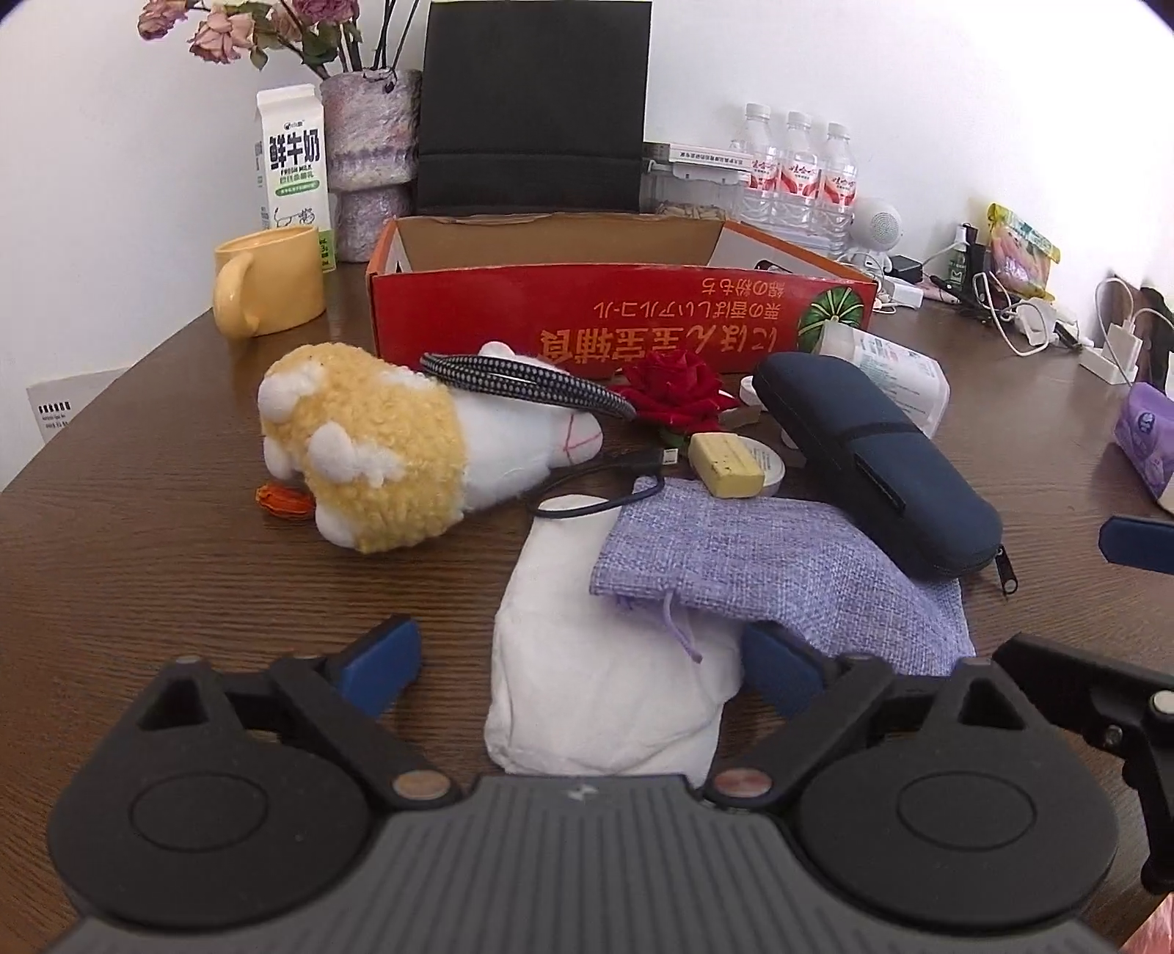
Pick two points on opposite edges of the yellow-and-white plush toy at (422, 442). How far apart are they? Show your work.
Real size ≈ 5.9 cm
Edge pixels: (393, 547), (440, 383)
Size in the image = √((440 − 393)² + (547 − 383)²) = 171 px
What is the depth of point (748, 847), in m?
0.047
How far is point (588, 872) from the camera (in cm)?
4.5
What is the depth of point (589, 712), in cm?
13.1
